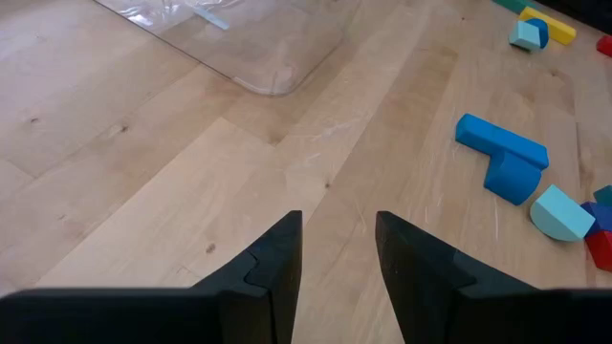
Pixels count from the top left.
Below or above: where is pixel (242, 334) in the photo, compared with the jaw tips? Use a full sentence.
In the photo, pixel (242, 334) is below the jaw tips.

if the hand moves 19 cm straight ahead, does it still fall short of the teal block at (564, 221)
No.

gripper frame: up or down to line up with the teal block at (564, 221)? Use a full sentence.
In the end effector's frame, the vertical direction toward the teal block at (564, 221) is down.

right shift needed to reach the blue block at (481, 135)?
Yes.

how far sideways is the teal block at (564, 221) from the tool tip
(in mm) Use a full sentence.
Taken left-right from the claw, the teal block at (564, 221) is located 170 mm to the right.

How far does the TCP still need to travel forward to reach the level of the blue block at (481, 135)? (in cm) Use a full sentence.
In the gripper's forward direction, the gap from the tips to the blue block at (481, 135) measures 15.6 cm.

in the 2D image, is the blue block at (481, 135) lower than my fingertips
No.

